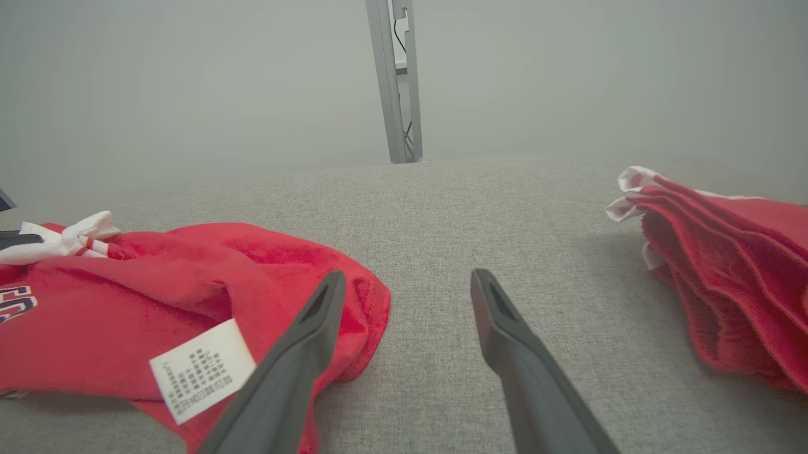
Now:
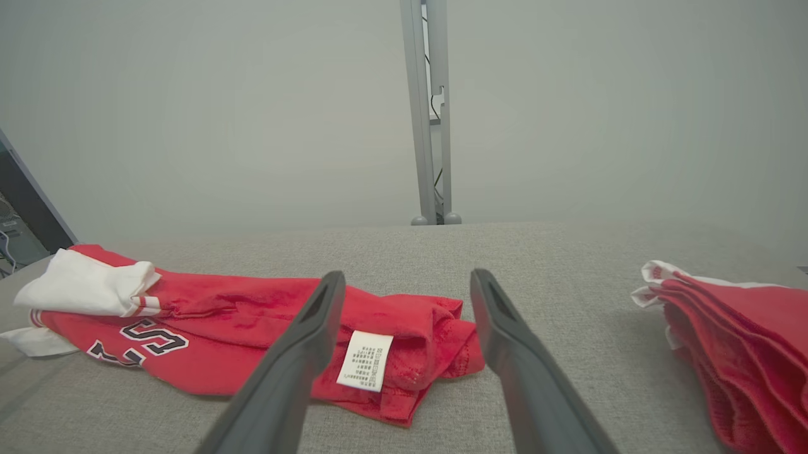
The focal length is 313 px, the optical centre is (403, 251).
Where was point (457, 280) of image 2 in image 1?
[418, 212]
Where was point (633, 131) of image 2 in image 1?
[613, 61]
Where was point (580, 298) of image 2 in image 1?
[551, 224]
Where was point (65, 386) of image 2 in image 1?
out of view
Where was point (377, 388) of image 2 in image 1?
hidden
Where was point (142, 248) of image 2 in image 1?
[74, 203]
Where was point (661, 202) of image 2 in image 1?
[638, 140]
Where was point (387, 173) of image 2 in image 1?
[351, 115]
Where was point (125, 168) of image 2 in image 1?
[57, 120]
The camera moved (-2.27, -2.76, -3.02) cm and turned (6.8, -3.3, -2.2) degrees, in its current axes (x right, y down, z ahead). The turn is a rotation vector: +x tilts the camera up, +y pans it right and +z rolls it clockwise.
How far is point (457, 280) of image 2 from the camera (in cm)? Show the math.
Same point in image 1: (418, 212)
Lens distortion: small
With the camera's turn undone = (418, 212) rotated by (-6.8, 3.3, 2.2) degrees = (437, 250)
Disparity in y = 250 − 280 = -30 px
Pixels from centre = 250 − 251 = -1 px
Depth = (focal length × move down − pixels from centre × move ahead) ÷ disparity = (313 × (-2.76) − (-1) × (-3.02)) ÷ (-30) = (-863.88 − 3.02) ÷ (-30) = -866.9 ÷ (-30) = 28.9 cm
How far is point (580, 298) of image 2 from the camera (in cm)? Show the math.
Same point in image 1: (551, 224)
Lens distortion: small
With the camera's turn undone = (551, 224) rotated by (-6.8, 3.3, 2.2) degrees = (574, 267)
Disparity in y = 267 − 298 = -31 px
Pixels from centre = 267 − 251 = 16 px
Depth = (focal length × move down − pixels from centre × move ahead) ÷ disparity = (313 × (-2.76) − 16 × (-3.02)) ÷ (-31) = (-863.88 − (-48.32)) ÷ (-31) = -815.56 ÷ (-31) = 26.3 cm
